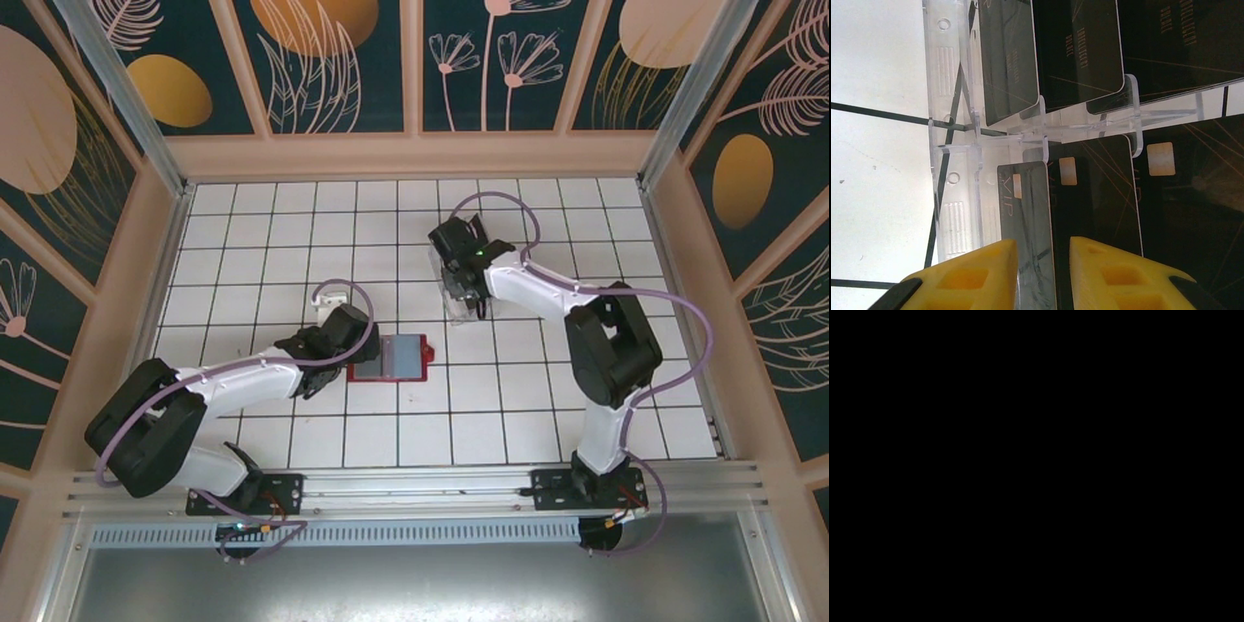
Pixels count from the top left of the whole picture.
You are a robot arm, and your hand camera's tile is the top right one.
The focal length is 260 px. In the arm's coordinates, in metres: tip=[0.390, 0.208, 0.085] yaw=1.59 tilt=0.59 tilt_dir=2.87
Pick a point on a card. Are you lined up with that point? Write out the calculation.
Card: pixel (1032, 220)
Going straight down, the gripper lands at: (1036, 242)
Error right in the picture ≈ -0.001 m
Error up in the picture ≈ 0.008 m
Picture right, in the arm's axes = (cos(yaw), sin(yaw)) = (cos(1.59), sin(1.59)) = (-0.019, 1.000)
Picture up, in the arm's axes = (-sin(yaw), cos(yaw)) = (-1.000, -0.019)
Move = error right · picture right + error up · picture up = -0.001 · (-0.019, 1.000) + 0.008 · (-1.000, -0.019) = (-0.008, -0.001) m
New position = tip + move = (0.390, 0.208) + (-0.008, -0.001) = (0.382, 0.207) m
Length of the move = √((-0.008)² + (-0.001)²) = 0.008 m
Lined up (within 0.02 m)? 0.008 < 0.02, so yes
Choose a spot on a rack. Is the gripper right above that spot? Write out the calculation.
Rack: pixel (954, 194)
Going straight down, the gripper lands at: (1036, 242)
Error right in the picture ≈ -0.042 m
Error up in the picture ≈ 0.019 m
Picture right, in the arm's axes = (cos(yaw), sin(yaw)) = (cos(1.59), sin(1.59)) = (-0.019, 1.000)
Picture up, in the arm's axes = (-sin(yaw), cos(yaw)) = (-1.000, -0.019)
Move = error right · picture right + error up · picture up = -0.042 · (-0.019, 1.000) + 0.019 · (-1.000, -0.019) = (-0.018, -0.042) m
New position = tip + move = (0.390, 0.208) + (-0.018, -0.042) = (0.372, 0.166) m
Length of the move = √((-0.018)² + (-0.042)²) = 0.046 m
Lined up (within 0.02 m)? 0.046 ≥ 0.02, so no
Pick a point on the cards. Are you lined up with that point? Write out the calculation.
Cards: pixel (1076, 52)
Going straight down, the gripper lands at: (1036, 242)
Error right in the picture ≈ 0.012 m
Error up in the picture ≈ 0.072 m
Picture right, in the arm's axes = (cos(yaw), sin(yaw)) = (cos(1.59), sin(1.59)) = (-0.019, 1.000)
Picture up, in the arm's axes = (-sin(yaw), cos(yaw)) = (-1.000, -0.019)
Move = error right · picture right + error up · picture up = 0.012 · (-0.019, 1.000) + 0.072 · (-1.000, -0.019) = (-0.072, 0.011) m
New position = tip + move = (0.390, 0.208) + (-0.072, 0.011) = (0.318, 0.219) m
Length of the move = √((-0.072)² + 0.011²) = 0.073 m
Lined up (within 0.02 m)? 0.073 ≥ 0.02, so no
